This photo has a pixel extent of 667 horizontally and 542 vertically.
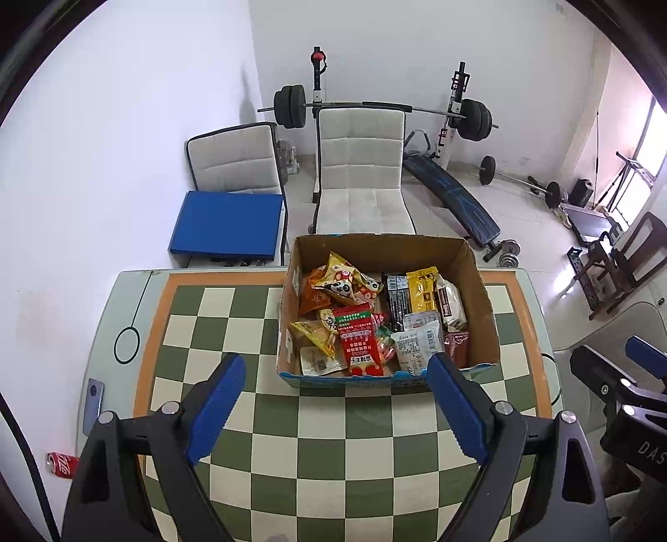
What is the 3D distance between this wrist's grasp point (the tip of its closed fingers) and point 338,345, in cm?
28.5

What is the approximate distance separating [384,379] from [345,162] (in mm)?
992

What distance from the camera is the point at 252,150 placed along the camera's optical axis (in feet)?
2.843

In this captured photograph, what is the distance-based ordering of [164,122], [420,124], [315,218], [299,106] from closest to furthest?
[164,122], [315,218], [299,106], [420,124]

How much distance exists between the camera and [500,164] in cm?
188.4

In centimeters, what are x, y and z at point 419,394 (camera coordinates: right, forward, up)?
(14.2, 38.7, -18.7)

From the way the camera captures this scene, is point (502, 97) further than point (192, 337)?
Yes

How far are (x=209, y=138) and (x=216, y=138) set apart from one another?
30 millimetres

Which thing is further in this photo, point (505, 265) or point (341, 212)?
point (505, 265)

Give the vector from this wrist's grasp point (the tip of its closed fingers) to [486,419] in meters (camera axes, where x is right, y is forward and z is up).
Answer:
(0.050, -0.066, -0.010)

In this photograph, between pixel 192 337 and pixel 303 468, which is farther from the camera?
pixel 192 337

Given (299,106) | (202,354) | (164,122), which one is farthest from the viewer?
(299,106)

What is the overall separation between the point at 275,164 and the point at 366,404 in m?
0.900

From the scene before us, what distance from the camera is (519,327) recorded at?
441mm

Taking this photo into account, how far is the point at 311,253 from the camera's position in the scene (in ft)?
1.544

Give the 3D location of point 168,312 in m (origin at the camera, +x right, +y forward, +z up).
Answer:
(-0.371, 0.482, -0.065)

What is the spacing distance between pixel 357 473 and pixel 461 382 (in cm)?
34.7

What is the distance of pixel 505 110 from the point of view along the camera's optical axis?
4.680 ft

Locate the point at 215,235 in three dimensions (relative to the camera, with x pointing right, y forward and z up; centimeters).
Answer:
(-44.0, 86.1, 17.6)

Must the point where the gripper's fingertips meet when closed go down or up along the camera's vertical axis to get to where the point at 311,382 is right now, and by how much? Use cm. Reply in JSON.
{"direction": "down", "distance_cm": 10.6}

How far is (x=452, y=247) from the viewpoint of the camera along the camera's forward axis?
17.65 inches

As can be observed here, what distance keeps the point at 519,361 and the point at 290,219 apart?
150.3 cm

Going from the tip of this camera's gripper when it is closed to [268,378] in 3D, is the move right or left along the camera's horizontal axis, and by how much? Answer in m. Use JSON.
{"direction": "left", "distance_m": 0.114}

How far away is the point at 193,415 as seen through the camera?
0.223ft

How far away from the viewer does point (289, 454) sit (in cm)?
33.6

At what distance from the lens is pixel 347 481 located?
309mm

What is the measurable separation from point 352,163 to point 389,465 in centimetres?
110.6
